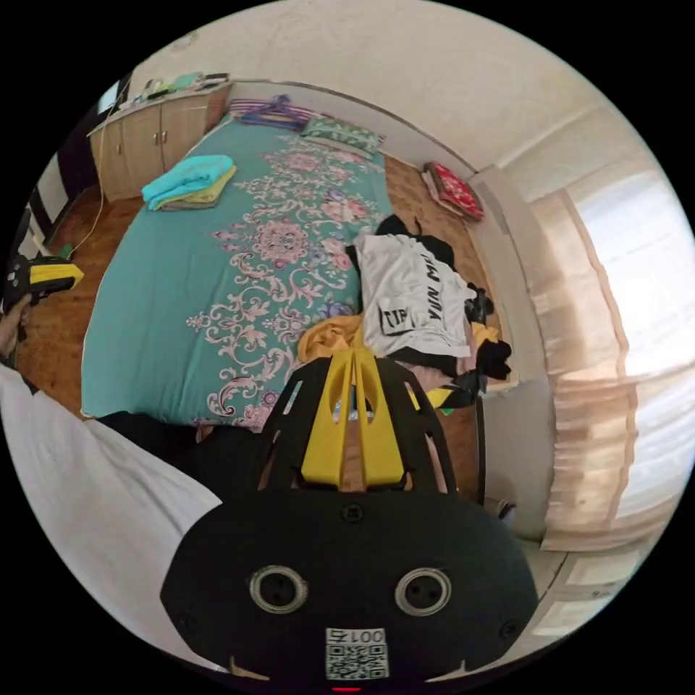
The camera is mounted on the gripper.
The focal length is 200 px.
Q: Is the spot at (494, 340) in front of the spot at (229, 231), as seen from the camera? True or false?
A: false
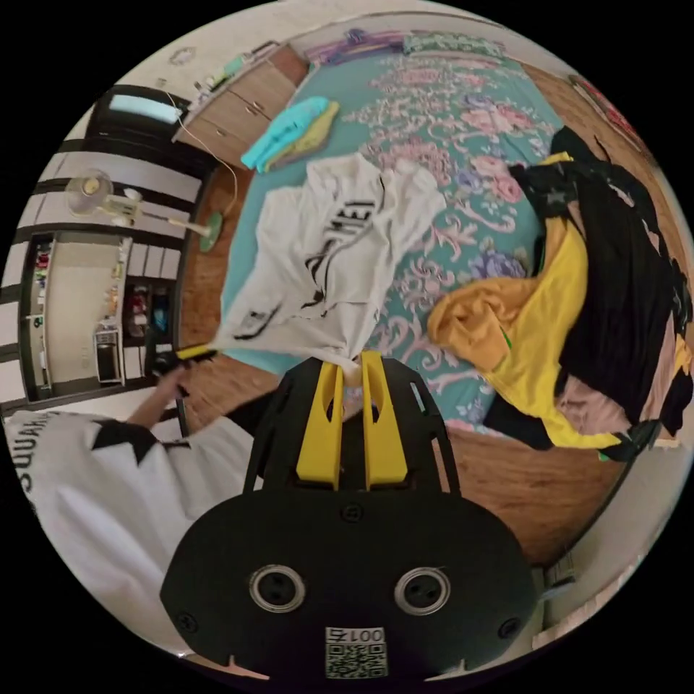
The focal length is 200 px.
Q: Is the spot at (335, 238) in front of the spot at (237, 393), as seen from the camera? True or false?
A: true
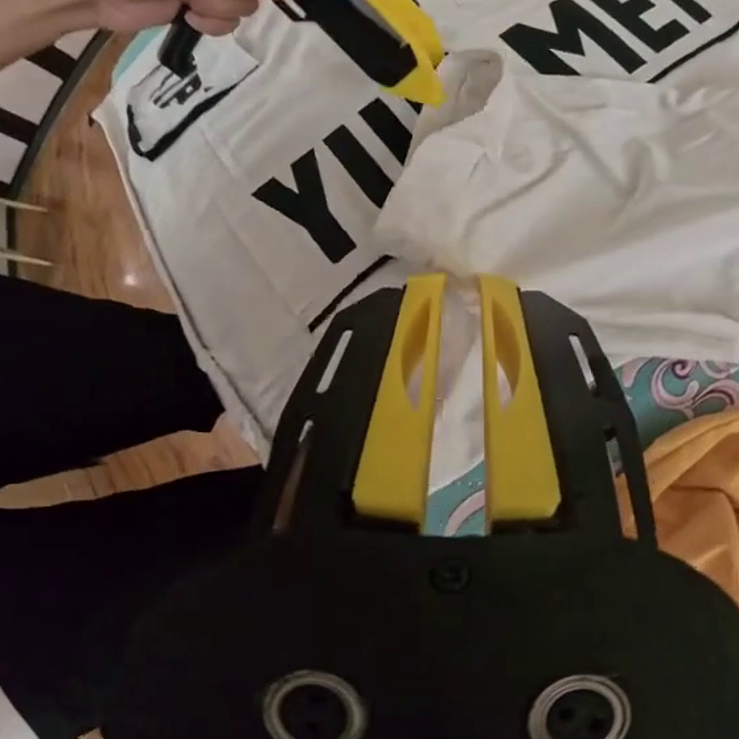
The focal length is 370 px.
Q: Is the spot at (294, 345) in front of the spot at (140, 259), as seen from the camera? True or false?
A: true
